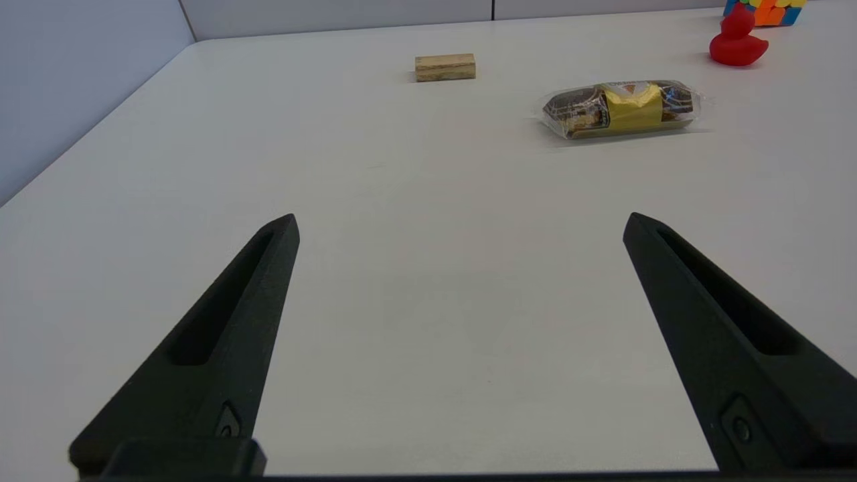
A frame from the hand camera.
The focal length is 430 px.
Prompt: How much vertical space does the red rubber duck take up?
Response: ~4.0 cm.

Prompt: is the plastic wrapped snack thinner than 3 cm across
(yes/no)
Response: No.

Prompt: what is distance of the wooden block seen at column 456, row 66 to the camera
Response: ~42.2 cm.

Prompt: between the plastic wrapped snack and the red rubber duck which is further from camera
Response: The red rubber duck.

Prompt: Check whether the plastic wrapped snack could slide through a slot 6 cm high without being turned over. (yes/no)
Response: Yes.

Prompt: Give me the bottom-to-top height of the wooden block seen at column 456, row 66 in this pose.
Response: ~1.9 cm.

